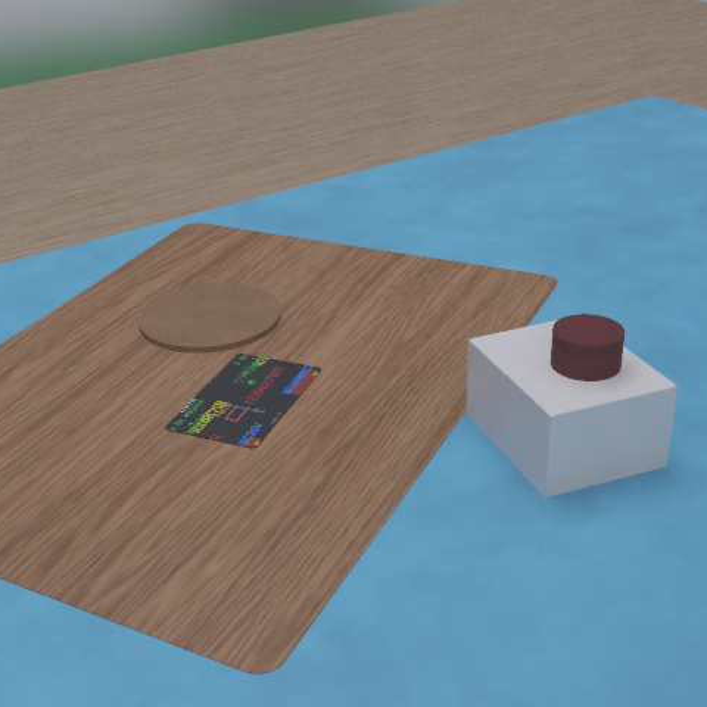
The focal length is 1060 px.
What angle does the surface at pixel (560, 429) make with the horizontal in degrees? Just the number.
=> 90
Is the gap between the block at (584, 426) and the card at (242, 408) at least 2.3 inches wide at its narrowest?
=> yes
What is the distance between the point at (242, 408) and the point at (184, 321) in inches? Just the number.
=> 4.2
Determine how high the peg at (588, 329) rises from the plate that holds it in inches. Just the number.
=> 0.7
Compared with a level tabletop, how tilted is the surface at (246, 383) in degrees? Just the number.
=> 0
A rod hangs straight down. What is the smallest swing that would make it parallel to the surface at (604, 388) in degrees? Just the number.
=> 89
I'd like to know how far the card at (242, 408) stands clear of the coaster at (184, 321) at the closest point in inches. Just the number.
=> 0.3
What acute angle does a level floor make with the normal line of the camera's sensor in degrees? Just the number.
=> 29
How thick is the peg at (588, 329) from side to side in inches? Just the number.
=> 1.2
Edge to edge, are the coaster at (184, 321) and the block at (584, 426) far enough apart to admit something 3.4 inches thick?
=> yes
